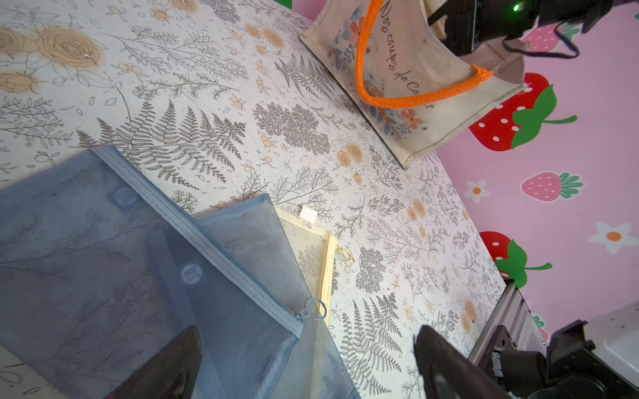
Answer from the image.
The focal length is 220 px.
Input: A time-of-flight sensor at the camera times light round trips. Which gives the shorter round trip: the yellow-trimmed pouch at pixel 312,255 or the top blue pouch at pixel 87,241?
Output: the top blue pouch
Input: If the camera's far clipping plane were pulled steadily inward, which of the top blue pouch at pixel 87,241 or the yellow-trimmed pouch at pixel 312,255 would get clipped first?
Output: the yellow-trimmed pouch
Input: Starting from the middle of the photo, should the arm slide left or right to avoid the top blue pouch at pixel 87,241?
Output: right
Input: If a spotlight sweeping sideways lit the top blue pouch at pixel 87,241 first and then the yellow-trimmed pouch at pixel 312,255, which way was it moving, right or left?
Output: right
